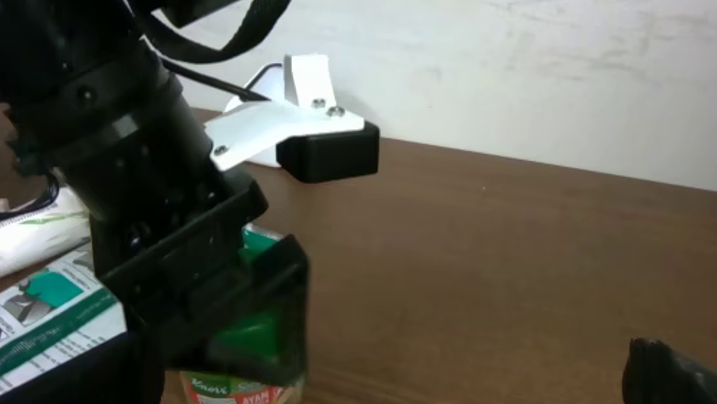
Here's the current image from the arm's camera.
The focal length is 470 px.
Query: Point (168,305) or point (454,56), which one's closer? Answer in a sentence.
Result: Looking at point (454,56) and point (168,305), the camera sits closer to point (168,305).
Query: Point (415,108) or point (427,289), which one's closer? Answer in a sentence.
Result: Looking at point (427,289) and point (415,108), the camera sits closer to point (427,289).
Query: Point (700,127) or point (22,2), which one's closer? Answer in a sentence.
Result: Looking at point (22,2) and point (700,127), the camera sits closer to point (22,2).
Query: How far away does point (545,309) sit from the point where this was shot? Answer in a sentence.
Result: Point (545,309) has a depth from the camera of 35.9 centimeters.
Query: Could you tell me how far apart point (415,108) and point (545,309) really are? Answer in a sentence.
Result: Point (415,108) and point (545,309) sit about 33.1 centimeters from each other.
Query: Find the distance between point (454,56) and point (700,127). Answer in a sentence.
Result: The direct distance between point (454,56) and point (700,127) works out to 29.8 centimeters.
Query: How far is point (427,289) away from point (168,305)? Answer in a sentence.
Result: The estimated distance from point (168,305) to point (427,289) is 23.8 centimeters.
